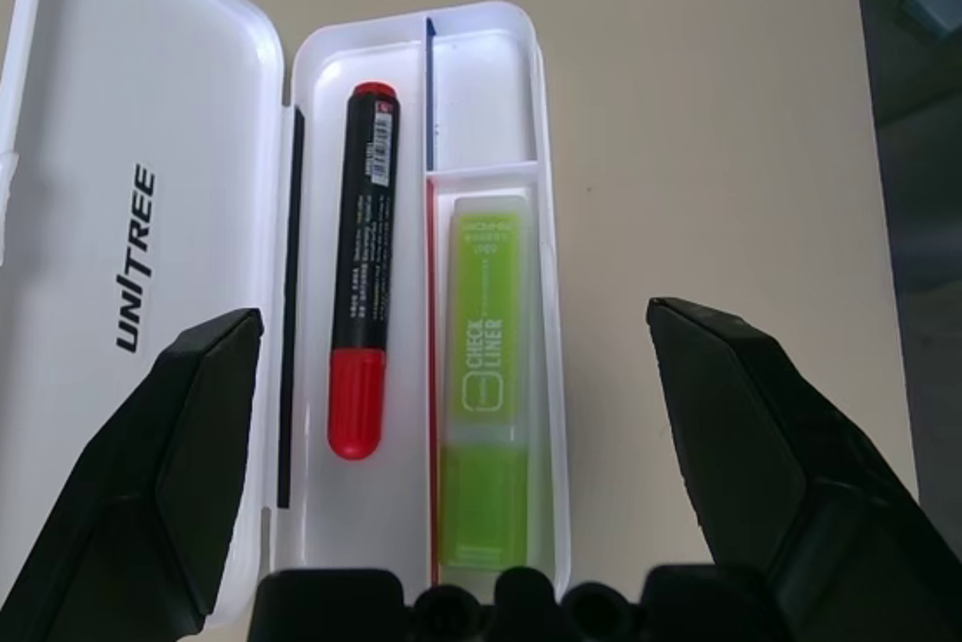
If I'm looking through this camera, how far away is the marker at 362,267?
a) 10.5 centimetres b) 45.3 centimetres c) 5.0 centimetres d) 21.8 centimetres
d)
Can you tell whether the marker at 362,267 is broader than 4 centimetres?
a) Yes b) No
b)
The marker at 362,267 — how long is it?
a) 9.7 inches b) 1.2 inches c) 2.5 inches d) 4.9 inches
d)
